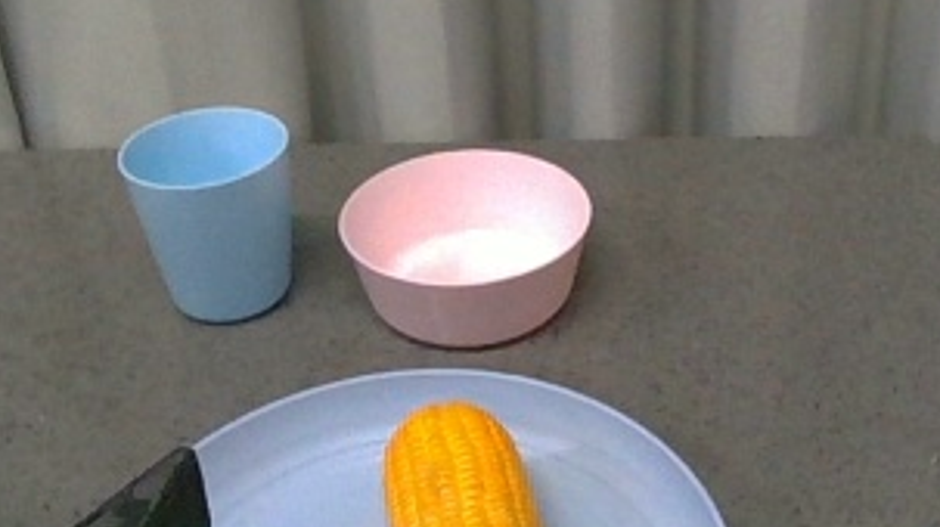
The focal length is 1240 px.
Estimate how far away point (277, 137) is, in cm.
58.6
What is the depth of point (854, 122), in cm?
78.2
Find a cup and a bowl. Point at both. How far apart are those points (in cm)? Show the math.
Cup: pixel (243, 274), depth ≈ 57.5 cm
Bowl: pixel (463, 237), depth ≈ 63.8 cm
Offset in the image plane ≈ 9.8 cm
Depth offset = 63.8 - 57.5 = 6.3 cm
Total distance = √(offset in the image plane² + depth offset²) = √(9.8² + 6.3²) = 11.7 cm
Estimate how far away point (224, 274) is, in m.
0.570
